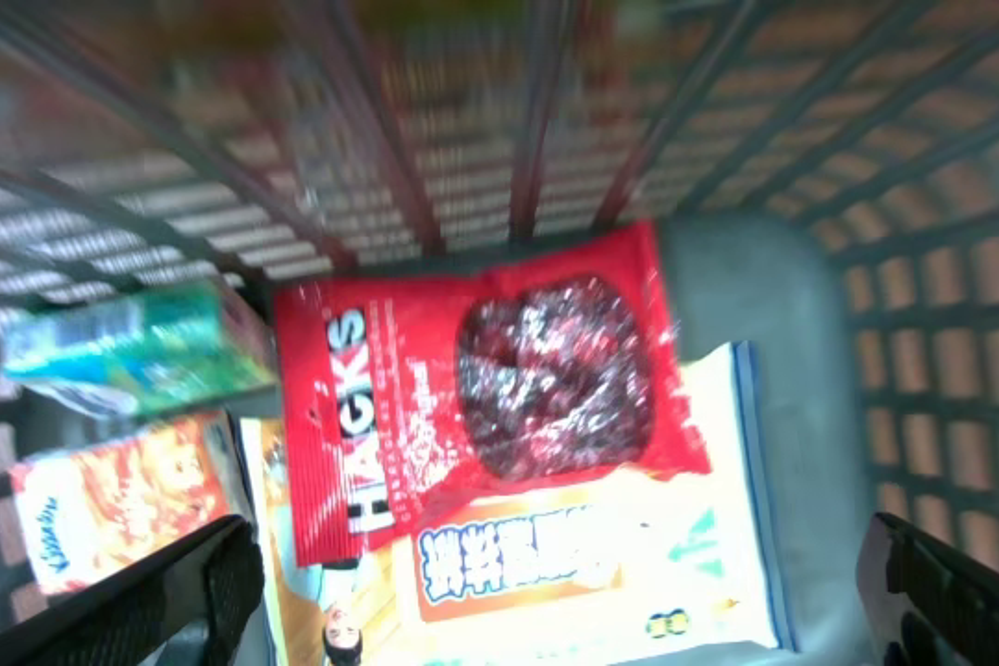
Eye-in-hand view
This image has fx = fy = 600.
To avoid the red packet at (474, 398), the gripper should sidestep right.
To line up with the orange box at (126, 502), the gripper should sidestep left.
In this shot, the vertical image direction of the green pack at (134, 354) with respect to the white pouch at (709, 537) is up.
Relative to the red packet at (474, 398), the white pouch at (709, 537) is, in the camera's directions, 10.3 cm to the right, 6.4 cm down and 1.6 cm forward.
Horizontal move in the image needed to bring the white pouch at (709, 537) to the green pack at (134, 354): left.
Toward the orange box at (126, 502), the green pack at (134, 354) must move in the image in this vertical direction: down.
